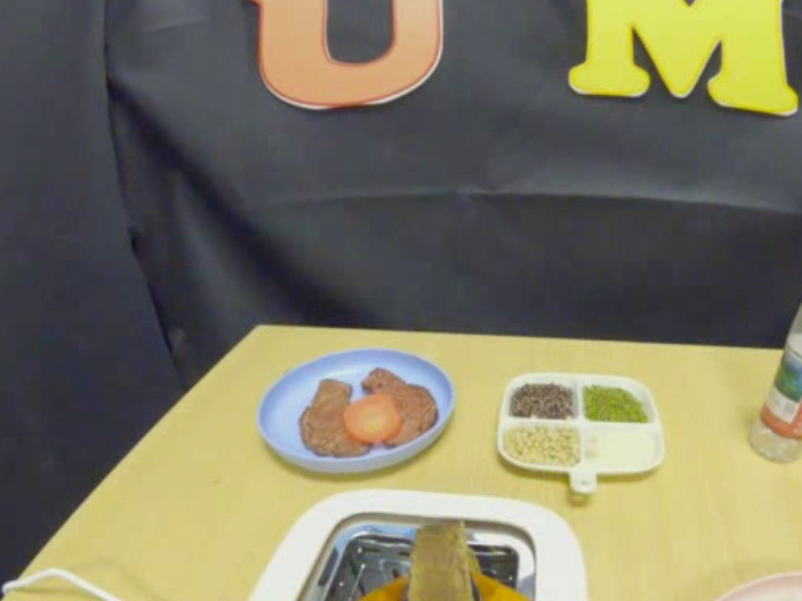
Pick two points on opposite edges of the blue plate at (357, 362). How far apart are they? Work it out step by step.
Physical size ≈ 20.1 cm
Opposite edges: (259, 410), (452, 410)
Size in the image = 452 − 259 = 193 px
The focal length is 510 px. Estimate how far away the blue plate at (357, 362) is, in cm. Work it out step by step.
Depth = focal length × physical size ÷ size in the image = 510 × 20.1 ÷ 193 = 53.1 cm
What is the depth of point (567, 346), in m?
0.665
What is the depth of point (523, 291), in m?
0.754
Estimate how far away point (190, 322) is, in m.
0.802
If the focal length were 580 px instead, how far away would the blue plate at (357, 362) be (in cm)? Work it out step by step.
Depth = focal length × physical size ÷ size in the image = 580 × 20.1 ÷ 193 = 60.4 cm
